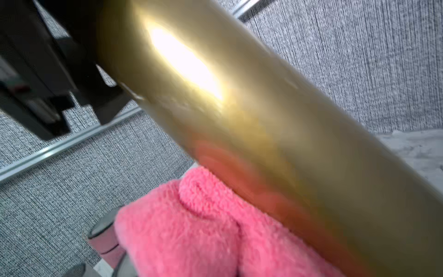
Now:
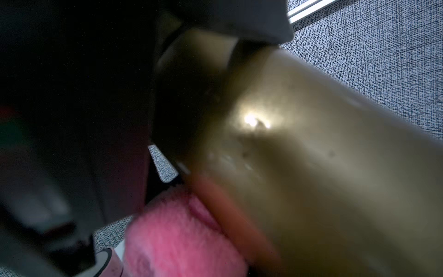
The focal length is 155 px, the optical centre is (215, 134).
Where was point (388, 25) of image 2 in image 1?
out of view
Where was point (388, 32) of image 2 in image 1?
out of view
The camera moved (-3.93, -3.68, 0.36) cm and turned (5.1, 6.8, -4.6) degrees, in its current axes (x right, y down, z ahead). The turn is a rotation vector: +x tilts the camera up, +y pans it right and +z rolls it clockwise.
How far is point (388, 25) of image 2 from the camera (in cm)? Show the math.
Same point in image 1: out of view, so can't triangulate
Estimated depth: about 35.1 cm
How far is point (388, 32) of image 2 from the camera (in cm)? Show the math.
Same point in image 1: out of view, so can't triangulate
Estimated depth: about 35.4 cm
